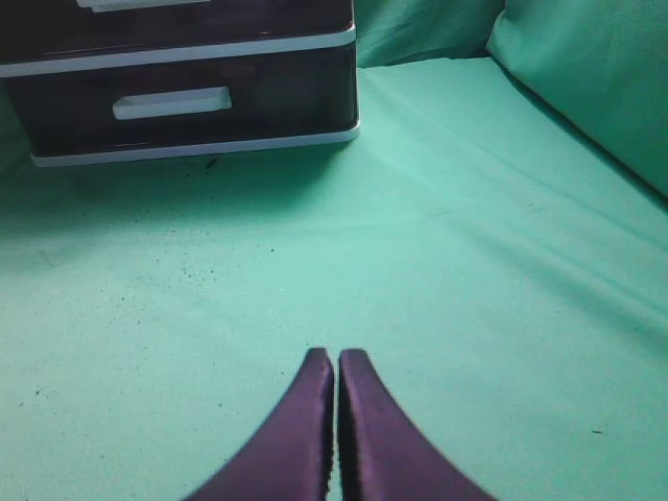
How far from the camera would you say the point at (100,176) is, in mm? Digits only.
485

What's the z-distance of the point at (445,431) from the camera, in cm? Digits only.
25.1

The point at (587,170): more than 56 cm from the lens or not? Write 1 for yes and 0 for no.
0

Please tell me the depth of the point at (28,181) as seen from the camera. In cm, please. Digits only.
49.3

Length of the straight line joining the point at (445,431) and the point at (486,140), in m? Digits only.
0.302

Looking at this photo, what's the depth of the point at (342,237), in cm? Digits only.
37.7

